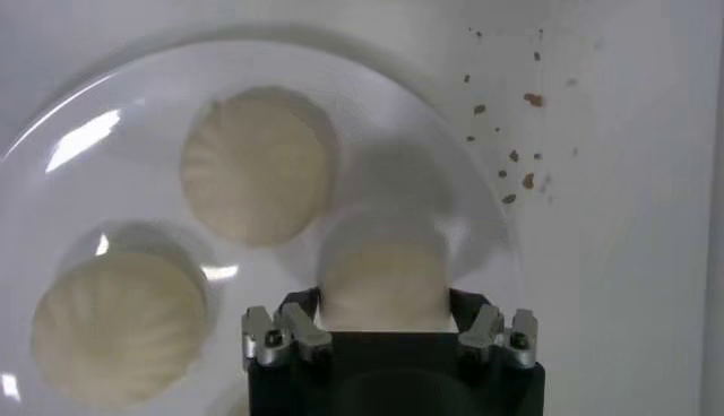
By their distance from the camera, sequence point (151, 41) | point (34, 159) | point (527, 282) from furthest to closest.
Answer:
point (527, 282) → point (151, 41) → point (34, 159)

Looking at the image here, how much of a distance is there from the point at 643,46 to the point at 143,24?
0.328 metres

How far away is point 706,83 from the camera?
0.266 meters

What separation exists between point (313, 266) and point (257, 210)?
0.059 meters

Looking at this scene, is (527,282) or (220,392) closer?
(220,392)

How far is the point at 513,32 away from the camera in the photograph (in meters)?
0.245

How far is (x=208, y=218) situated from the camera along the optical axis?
0.205 m

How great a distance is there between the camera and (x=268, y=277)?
0.755ft

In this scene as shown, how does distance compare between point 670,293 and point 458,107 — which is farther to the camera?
point 670,293

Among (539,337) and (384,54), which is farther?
(539,337)

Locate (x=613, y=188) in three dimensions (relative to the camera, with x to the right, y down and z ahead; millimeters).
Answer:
(176, -15, 261)

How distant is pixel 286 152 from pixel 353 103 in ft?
0.162

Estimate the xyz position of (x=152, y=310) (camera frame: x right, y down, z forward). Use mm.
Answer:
(-114, 54, 196)

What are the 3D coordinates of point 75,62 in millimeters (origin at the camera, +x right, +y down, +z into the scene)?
(-167, -84, 211)

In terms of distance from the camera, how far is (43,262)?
0.203 metres

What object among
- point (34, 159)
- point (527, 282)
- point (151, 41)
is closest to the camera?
point (34, 159)

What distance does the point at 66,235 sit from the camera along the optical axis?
20.5 cm

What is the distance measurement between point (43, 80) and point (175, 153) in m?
0.084

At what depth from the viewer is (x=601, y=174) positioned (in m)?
0.259

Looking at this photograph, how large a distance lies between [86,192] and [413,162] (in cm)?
18.7

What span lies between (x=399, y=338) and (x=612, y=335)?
0.201m

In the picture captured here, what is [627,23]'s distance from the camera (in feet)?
0.837

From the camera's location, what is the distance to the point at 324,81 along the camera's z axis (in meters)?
0.214
